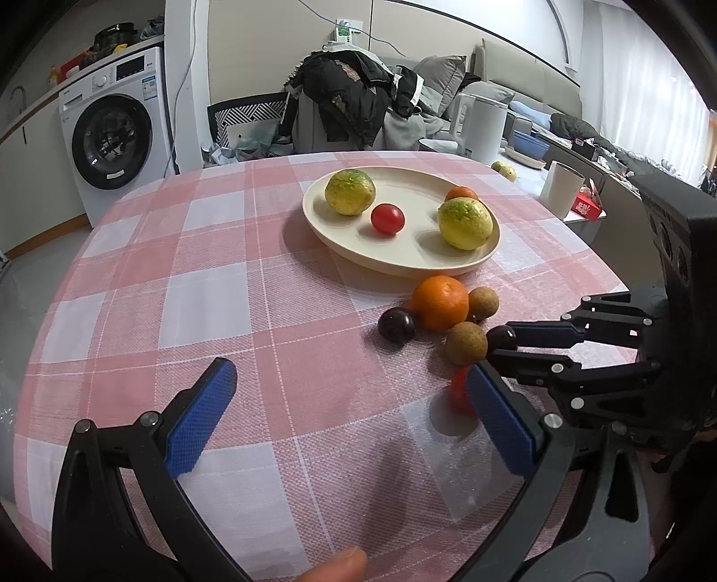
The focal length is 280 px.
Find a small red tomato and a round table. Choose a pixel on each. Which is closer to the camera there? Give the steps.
Small red tomato: at (388, 218), depth ≈ 25.4 cm
Round table: at (179, 287), depth ≈ 21.2 cm
Depths: 21.2 < 25.4
Closer to the camera: round table
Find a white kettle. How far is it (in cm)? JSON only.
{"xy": [484, 126], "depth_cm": 69.5}
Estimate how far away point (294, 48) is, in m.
1.30
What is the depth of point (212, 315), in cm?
19.4
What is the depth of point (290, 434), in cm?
13.7
